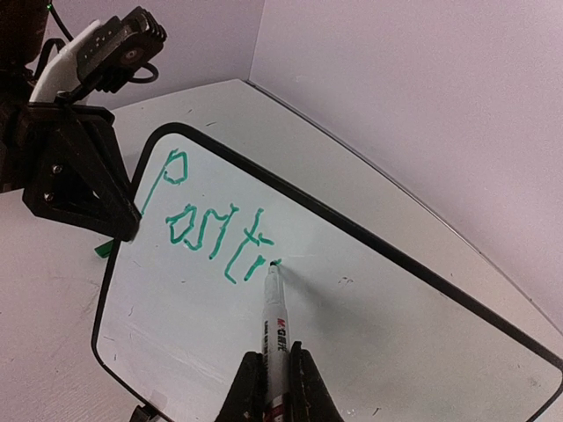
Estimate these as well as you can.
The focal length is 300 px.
closer: the white marker located at (277, 325) or the spot at (61, 147):
the white marker located at (277, 325)
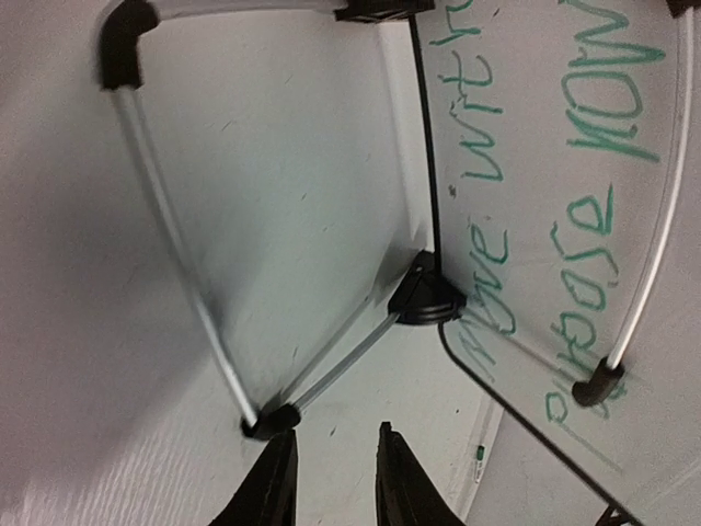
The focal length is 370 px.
closer: the spot at (360, 150) or the whiteboard located at (537, 89):
the whiteboard located at (537, 89)
